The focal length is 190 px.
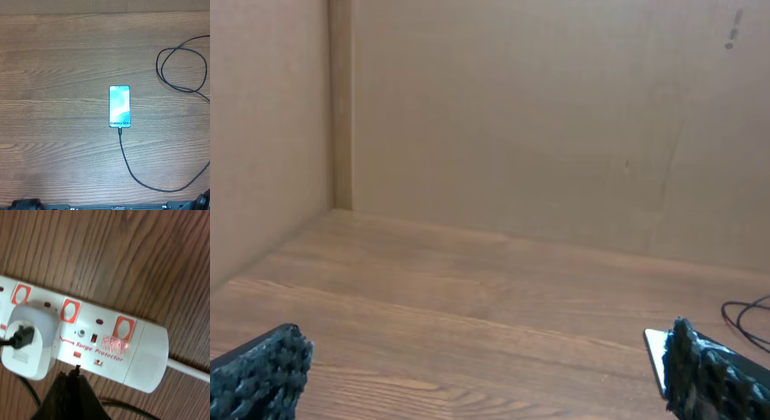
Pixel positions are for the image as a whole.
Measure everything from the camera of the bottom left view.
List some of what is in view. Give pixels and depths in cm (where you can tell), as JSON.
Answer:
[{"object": "white plug", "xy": [25, 347]}, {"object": "red lamp", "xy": [115, 345], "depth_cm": 18.1}, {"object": "socket", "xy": [83, 336], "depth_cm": 18.3}]

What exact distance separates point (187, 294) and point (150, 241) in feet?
0.201

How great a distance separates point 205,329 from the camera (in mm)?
199

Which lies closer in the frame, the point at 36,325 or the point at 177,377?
the point at 36,325

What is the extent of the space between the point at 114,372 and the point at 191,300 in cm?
10.1

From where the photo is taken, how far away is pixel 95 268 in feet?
0.642

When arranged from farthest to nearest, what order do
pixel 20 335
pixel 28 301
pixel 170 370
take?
pixel 170 370 → pixel 28 301 → pixel 20 335

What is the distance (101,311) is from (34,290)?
7.1cm

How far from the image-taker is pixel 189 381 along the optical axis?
0.686ft

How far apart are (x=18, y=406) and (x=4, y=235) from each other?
0.697 feet

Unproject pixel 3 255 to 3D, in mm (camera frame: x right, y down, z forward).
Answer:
(-116, -68, 200)

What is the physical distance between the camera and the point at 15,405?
0.767 feet

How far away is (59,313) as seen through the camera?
0.594 ft

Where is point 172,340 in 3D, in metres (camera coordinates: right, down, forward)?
(0.067, 0.026, 0.203)

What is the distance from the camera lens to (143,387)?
188 mm

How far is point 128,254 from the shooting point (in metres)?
0.192

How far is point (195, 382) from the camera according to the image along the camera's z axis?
0.209 meters

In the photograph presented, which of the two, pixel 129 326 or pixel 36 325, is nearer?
pixel 36 325
